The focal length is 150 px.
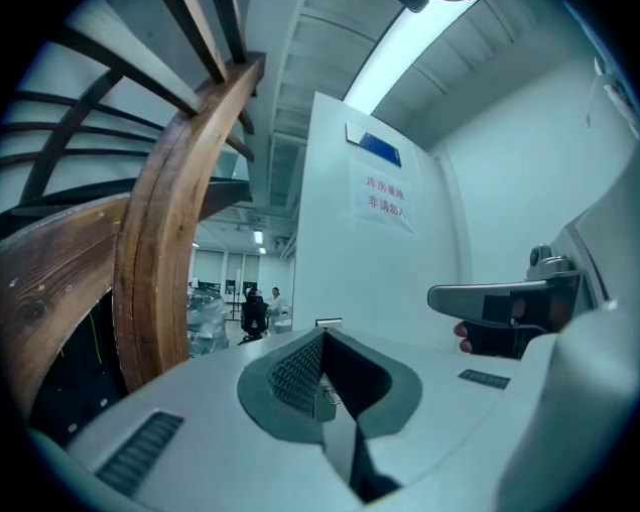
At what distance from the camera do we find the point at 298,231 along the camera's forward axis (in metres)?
0.358

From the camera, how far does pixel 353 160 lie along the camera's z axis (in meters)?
0.451

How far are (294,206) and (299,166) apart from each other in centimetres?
82.7

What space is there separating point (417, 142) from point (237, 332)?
4409 millimetres

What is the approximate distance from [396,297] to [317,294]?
26.5 centimetres

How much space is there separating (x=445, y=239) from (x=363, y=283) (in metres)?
0.555

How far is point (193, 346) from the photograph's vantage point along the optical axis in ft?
1.937

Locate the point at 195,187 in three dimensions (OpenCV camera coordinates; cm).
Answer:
(-33.9, -18.4, 32.6)

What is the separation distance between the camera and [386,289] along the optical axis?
43.1 cm

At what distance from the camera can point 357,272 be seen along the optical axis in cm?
40.0

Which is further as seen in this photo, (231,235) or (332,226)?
(231,235)

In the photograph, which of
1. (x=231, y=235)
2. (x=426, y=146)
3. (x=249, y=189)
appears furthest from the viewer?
(x=231, y=235)

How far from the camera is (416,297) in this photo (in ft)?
1.573

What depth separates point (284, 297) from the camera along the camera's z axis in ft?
10.985

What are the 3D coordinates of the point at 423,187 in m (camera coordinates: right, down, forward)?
(0.485, -0.319, 0.594)

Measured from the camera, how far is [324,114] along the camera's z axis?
17.32 inches

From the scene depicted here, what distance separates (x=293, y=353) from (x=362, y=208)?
1.427ft

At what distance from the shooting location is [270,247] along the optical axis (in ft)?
10.999

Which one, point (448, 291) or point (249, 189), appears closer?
point (448, 291)

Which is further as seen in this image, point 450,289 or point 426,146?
point 426,146

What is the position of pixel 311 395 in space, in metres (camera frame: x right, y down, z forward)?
(-0.006, 0.094, 0.082)

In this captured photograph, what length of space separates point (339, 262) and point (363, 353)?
0.316 m

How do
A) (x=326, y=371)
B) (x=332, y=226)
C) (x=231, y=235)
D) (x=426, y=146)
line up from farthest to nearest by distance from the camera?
(x=231, y=235), (x=426, y=146), (x=332, y=226), (x=326, y=371)
